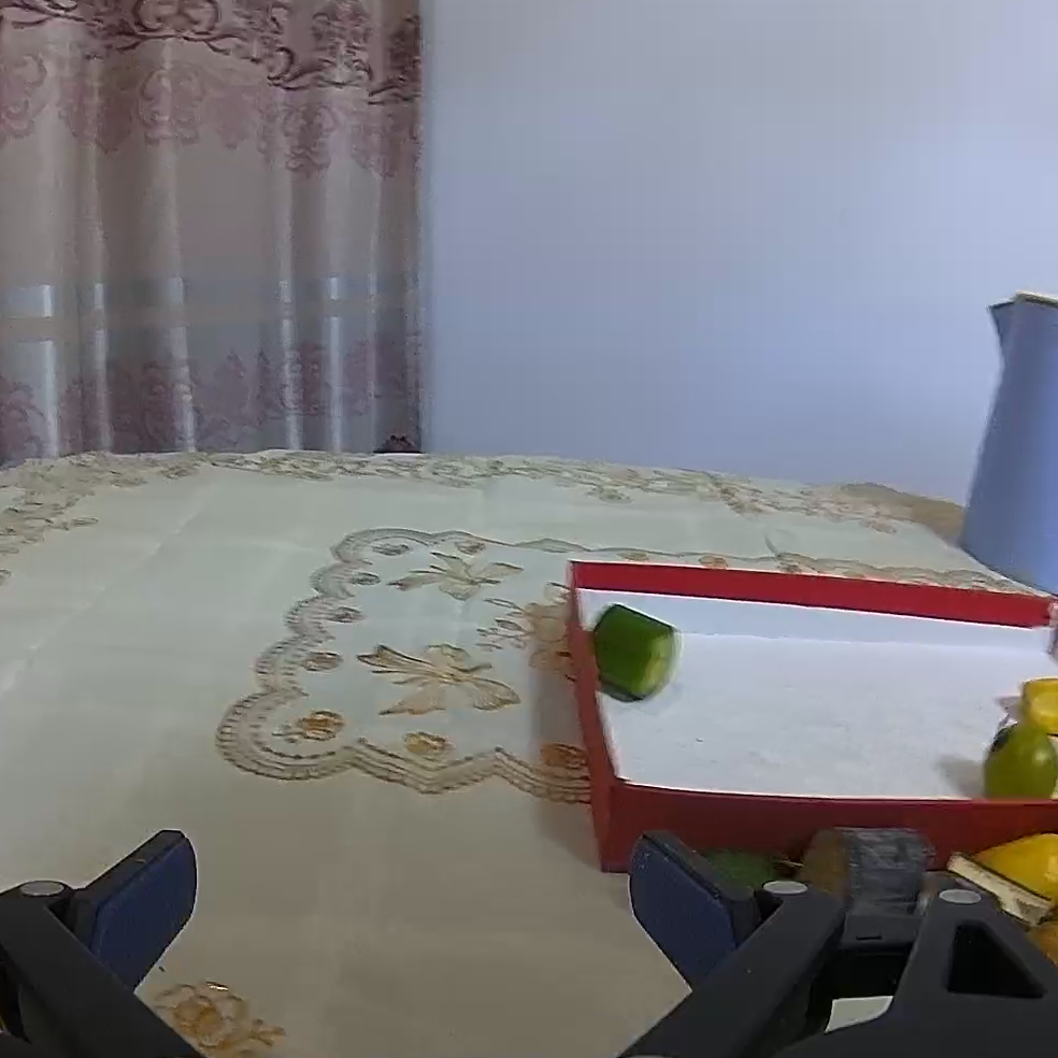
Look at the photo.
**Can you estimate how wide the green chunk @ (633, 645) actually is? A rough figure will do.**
approximately 4 cm

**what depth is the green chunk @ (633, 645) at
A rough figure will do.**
approximately 32 cm

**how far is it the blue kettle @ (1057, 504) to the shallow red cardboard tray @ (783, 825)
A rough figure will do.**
approximately 48 cm

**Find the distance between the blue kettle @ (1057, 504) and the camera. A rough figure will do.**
approximately 47 cm

